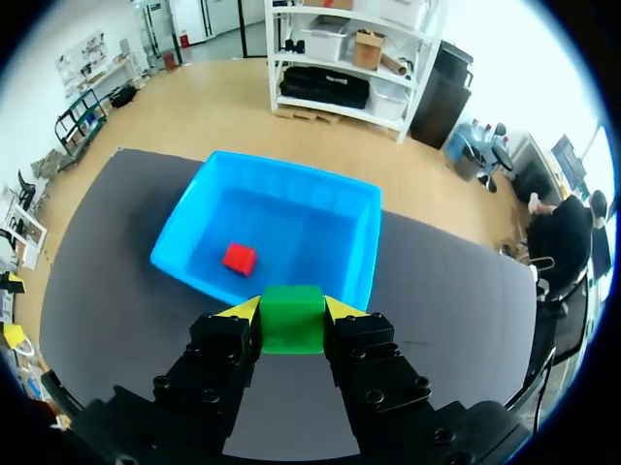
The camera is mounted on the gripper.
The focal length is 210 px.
Before I do anything, I need to know how wide the red cube at 240,259 is.
A. 5.3 centimetres
B. 3.7 centimetres
B. 3.7 centimetres

Tell me the distance from the camera to the red cube at 240,259.
A. 13.7 centimetres
B. 22.7 centimetres
C. 8.3 centimetres
B. 22.7 centimetres

Which is farther out, the green cube at 292,309 or the blue plastic box?
A. the green cube
B. the blue plastic box
B. the blue plastic box

